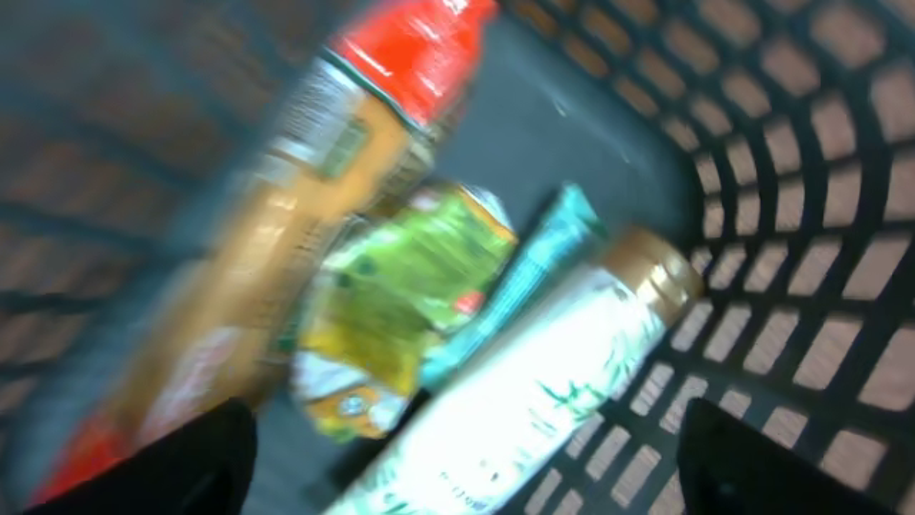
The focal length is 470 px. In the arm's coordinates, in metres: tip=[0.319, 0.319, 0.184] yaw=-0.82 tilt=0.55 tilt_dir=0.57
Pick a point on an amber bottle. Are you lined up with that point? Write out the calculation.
Amber bottle: at (309, 186)
Spot straight below the gripper: (428, 352)
Error right in the image ≈ -0.052 m
Error up in the image ≈ 0.072 m
Image right, in the arm's axes = (cos(yaw), sin(yaw)) = (cos(-0.82), sin(-0.82)) = (0.682, -0.731)
Image up, in the arm's axes = (-sin(yaw), cos(yaw)) = (0.731, 0.682)
Move = error right × image right + error up × image up = -0.052 × (0.682, -0.731) + 0.072 × (0.731, 0.682) = (0.017, 0.087) m
Goal = tip + move = (0.319, 0.319) + (0.017, 0.087) = (0.336, 0.406) m
Length of the move = √(0.017² + 0.087²) = 0.089 m
Lined up (within 0.02 m)? 0.089 ≥ 0.02, so no
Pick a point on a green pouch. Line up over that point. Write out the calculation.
Green pouch: at (408, 279)
Spot straight below the gripper: (428, 352)
Error right in the image ≈ -0.010 m
Error up in the image ≈ 0.034 m
Image right, in the arm's axes = (cos(yaw), sin(yaw)) = (cos(-0.82), sin(-0.82)) = (0.682, -0.731)
Image up, in the arm's axes = (-sin(yaw), cos(yaw)) = (0.731, 0.682)
Move = error right × image right + error up × image up = -0.010 × (0.682, -0.731) + 0.034 × (0.731, 0.682) = (0.018, 0.030) m
Goal = tip + move = (0.319, 0.319) + (0.018, 0.030) = (0.337, 0.349) m
Length of the move = √(0.018² + 0.030²) = 0.035 m
Lined up before moving (within 0.02 m)? 0.035 ≥ 0.02, so no
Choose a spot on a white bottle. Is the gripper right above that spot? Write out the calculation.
White bottle: at (529, 401)
Spot straight below the gripper: (428, 352)
Error right in the image ≈ 0.044 m
Error up in the image ≈ -0.019 m
Image right, in the arm's axes = (cos(yaw), sin(yaw)) = (cos(-0.82), sin(-0.82)) = (0.682, -0.731)
Image up, in the arm's axes = (-sin(yaw), cos(yaw)) = (0.731, 0.682)
Move = error right × image right + error up × image up = 0.044 × (0.682, -0.731) + (-0.019) × (0.731, 0.682) = (0.016, -0.045) m
Goal = tip + move = (0.319, 0.319) + (0.016, -0.045) = (0.335, 0.274) m
Length of the move = √(0.016² + (-0.045)²) = 0.048 m
Lined up (within 0.02 m)? 0.048 ≥ 0.02, so no
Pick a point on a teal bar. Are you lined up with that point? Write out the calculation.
Teal bar: at (536, 279)
Spot straight below the gripper: (428, 352)
Error right in the image ≈ 0.055 m
Error up in the image ≈ 0.036 m
Image right, in the arm's axes = (cos(yaw), sin(yaw)) = (cos(-0.82), sin(-0.82)) = (0.682, -0.731)
Image up, in the arm's axes = (-sin(yaw), cos(yaw)) = (0.731, 0.682)
Move = error right × image right + error up × image up = 0.055 × (0.682, -0.731) + 0.036 × (0.731, 0.682) = (0.064, -0.016) m
Goal = tip + move = (0.319, 0.319) + (0.064, -0.016) = (0.383, 0.303) m
Length of the move = √(0.064² + (-0.016)²) = 0.066 m
Lined up (within 0.02 m)? 0.066 ≥ 0.02, so no
